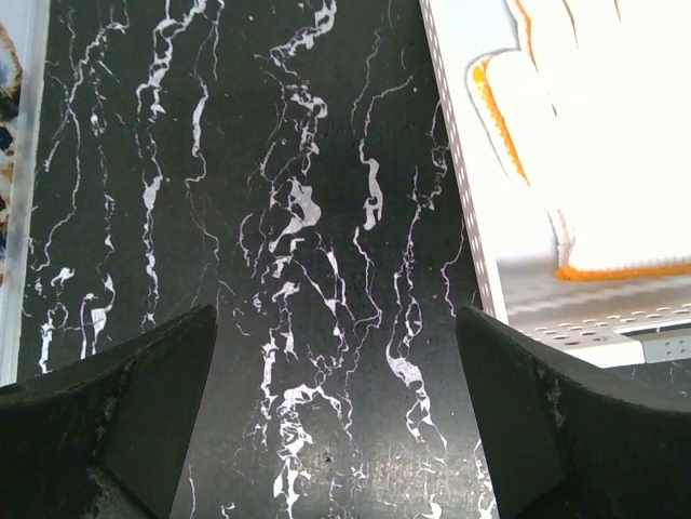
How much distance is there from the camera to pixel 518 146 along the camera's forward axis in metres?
0.281

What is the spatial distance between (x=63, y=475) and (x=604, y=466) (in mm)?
88

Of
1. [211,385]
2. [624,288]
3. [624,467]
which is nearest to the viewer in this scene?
[624,467]

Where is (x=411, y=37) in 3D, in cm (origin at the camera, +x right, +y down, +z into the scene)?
(5.6, -16.9, 31.4)

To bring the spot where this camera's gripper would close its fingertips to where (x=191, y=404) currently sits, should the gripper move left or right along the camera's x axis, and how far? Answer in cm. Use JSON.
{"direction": "left", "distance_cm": 4.3}

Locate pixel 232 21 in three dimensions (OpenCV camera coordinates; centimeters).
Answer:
(-8.4, -19.5, 33.7)

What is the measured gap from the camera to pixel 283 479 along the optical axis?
309 mm

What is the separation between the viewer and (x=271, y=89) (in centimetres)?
32.9

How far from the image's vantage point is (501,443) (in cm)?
10.9

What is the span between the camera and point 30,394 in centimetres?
7.1

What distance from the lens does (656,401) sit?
0.066 metres

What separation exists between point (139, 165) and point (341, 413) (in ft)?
0.826

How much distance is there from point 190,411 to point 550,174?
257 mm

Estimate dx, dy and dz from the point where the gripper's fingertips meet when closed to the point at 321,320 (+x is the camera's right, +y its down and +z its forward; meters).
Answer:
(-0.011, 0.023, 0.163)

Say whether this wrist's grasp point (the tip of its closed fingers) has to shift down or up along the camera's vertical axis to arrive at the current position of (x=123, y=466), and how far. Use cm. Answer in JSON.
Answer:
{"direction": "down", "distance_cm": 2.4}

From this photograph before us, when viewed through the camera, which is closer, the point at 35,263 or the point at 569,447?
the point at 569,447

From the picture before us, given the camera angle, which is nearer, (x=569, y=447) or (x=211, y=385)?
(x=569, y=447)

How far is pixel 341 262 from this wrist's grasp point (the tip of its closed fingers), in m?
0.164

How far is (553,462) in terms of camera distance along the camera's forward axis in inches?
3.24

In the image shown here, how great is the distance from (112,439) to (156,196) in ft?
0.945

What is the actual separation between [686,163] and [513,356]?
0.819 feet

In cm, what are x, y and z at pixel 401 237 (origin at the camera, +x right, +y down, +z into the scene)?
(4.6, -1.9, 30.7)

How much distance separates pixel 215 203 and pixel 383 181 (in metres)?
0.131

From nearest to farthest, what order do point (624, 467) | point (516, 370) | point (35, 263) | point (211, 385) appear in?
point (624, 467), point (516, 370), point (211, 385), point (35, 263)

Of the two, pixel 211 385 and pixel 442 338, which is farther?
pixel 211 385

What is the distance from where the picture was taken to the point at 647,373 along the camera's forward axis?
0.909 ft

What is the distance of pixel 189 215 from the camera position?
333 mm
